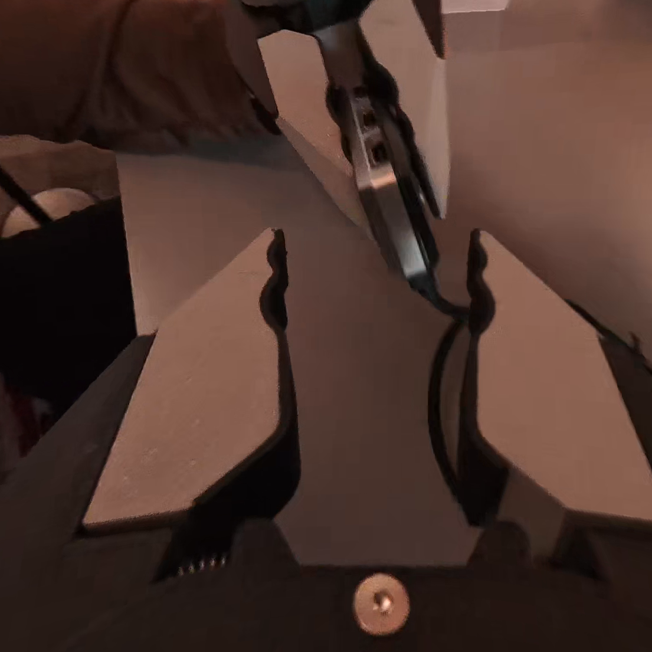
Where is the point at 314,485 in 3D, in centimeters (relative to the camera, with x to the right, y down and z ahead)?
(-0.4, 8.4, 26.9)

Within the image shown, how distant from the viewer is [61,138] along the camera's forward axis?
13.50 inches

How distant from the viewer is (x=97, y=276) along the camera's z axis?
0.479 m

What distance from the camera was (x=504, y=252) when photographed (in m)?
0.115

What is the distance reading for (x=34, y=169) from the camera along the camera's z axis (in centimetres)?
123.5

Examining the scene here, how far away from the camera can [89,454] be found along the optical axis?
0.076 m

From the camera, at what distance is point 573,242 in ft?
1.022

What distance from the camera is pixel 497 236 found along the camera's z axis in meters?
0.314

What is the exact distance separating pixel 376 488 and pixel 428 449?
36 millimetres

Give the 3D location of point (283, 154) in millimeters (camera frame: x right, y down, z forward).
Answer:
(-29, -126, 338)

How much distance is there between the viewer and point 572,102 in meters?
0.351

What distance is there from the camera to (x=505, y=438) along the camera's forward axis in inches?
2.82

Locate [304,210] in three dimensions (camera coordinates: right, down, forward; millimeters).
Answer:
(-13, -81, 323)

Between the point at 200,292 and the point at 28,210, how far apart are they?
3.693 feet
